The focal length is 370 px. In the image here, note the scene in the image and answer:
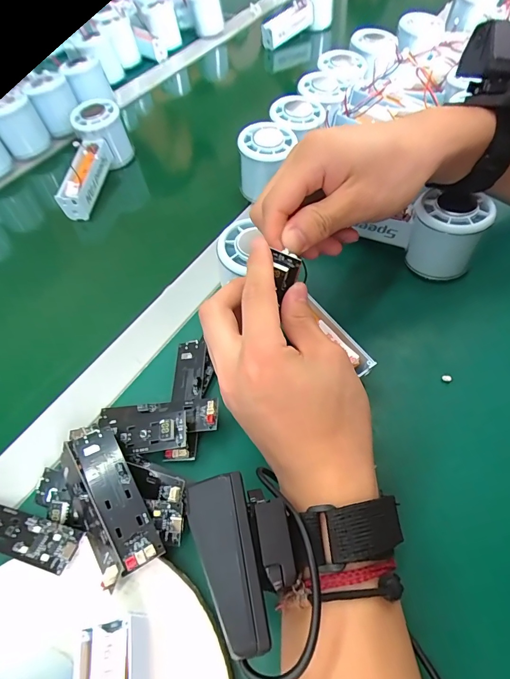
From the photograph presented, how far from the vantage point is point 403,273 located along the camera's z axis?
1.103 ft

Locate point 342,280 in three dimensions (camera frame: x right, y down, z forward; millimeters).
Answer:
(78, -53, 332)

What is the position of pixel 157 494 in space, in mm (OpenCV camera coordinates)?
(-60, 96, 229)

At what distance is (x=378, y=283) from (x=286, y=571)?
0.253 metres

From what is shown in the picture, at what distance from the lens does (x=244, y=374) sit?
18.8cm

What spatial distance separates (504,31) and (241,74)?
95.8cm

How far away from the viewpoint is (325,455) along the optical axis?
0.187 metres

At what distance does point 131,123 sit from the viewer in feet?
2.081

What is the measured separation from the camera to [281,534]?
16.4 centimetres

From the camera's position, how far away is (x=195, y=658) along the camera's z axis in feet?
0.614

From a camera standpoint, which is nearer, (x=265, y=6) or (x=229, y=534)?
(x=229, y=534)

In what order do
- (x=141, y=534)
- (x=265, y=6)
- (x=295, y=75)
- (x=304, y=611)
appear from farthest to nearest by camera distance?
(x=265, y=6) > (x=295, y=75) > (x=141, y=534) > (x=304, y=611)

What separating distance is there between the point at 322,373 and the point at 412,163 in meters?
0.145

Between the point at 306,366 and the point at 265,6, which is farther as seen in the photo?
the point at 265,6

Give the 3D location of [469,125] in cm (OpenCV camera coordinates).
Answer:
(13.9, -13.9, 24.2)

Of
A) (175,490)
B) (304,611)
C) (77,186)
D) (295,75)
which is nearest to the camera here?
(304,611)

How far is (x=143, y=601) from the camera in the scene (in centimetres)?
20.1

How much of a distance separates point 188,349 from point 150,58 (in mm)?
584

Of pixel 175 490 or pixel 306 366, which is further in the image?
pixel 175 490

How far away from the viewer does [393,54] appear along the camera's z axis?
470 mm

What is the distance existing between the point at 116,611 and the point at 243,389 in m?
0.137

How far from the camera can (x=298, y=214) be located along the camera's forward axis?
0.762ft

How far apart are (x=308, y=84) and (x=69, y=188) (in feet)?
0.935
